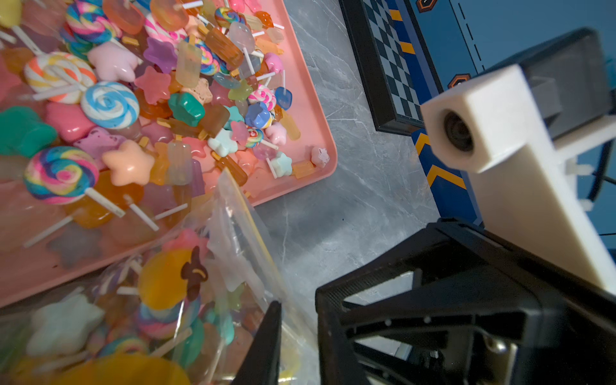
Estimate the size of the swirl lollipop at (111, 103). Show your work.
Physical span ≈ 2.7 cm
Edges: (97, 125), (124, 86)
Span in the image = √((124 - 97)² + (125 - 86)²) = 47 px
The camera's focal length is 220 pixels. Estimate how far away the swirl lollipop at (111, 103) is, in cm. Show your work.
Distance from the camera = focal length · physical span / span in the image = 220 · 2.7 / 47 = 12.6 cm
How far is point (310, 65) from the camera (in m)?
0.304
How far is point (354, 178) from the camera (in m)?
0.306
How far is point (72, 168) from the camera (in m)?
0.106
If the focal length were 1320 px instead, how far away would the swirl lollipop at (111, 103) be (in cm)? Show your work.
Distance from the camera = focal length · physical span / span in the image = 1320 · 2.7 / 47 = 75.8 cm
